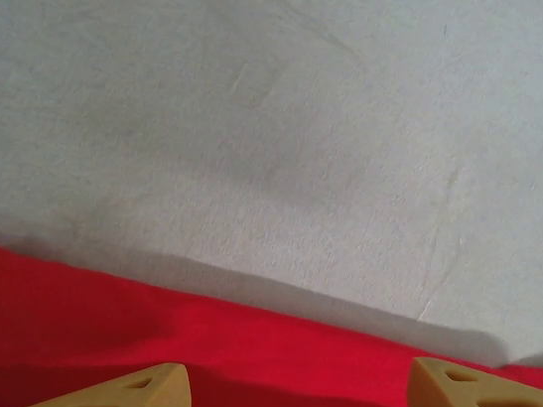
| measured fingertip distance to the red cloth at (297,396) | 4.5 centimeters |
